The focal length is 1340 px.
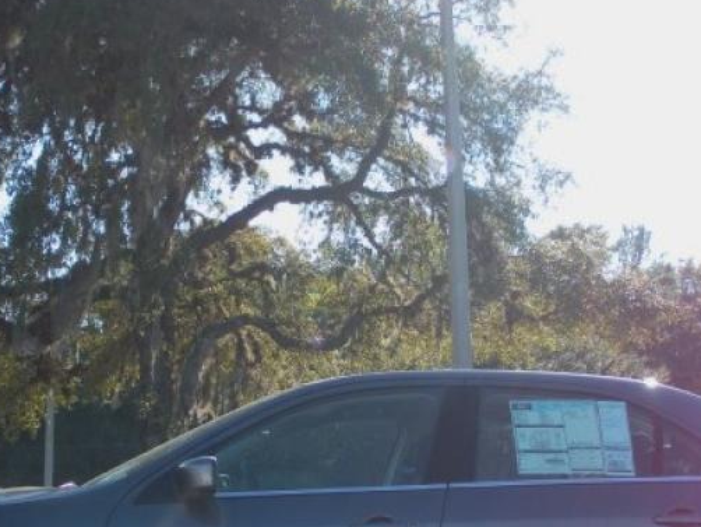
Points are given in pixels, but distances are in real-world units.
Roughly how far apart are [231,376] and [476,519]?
18049 mm

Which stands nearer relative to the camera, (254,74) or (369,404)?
(369,404)

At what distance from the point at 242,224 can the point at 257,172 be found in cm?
148

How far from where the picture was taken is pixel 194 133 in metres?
18.2

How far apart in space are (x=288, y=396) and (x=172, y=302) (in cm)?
1400

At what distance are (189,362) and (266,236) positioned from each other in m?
4.45

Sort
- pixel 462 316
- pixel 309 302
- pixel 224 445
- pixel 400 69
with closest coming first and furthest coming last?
pixel 224 445 → pixel 462 316 → pixel 400 69 → pixel 309 302

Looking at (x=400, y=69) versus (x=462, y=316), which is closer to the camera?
(x=462, y=316)

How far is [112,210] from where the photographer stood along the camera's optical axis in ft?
58.1

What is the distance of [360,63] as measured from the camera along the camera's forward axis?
54.4ft

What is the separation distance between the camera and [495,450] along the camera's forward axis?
551 centimetres

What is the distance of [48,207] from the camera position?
672 inches

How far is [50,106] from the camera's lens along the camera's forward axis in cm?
1682

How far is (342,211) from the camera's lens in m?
19.8

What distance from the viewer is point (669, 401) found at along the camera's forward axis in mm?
5702

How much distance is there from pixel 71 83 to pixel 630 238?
52391 millimetres

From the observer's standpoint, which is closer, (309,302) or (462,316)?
(462,316)

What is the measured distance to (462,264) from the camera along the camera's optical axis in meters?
13.4

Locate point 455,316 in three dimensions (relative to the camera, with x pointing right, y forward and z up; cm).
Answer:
(104, 1317, -52)

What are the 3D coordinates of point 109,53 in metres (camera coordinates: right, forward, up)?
(-2.99, 16.65, 2.60)

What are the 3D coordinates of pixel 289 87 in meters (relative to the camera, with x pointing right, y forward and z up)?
(-0.82, 18.10, 2.37)

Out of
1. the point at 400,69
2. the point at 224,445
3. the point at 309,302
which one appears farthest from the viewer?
the point at 309,302

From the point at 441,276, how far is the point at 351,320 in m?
1.93
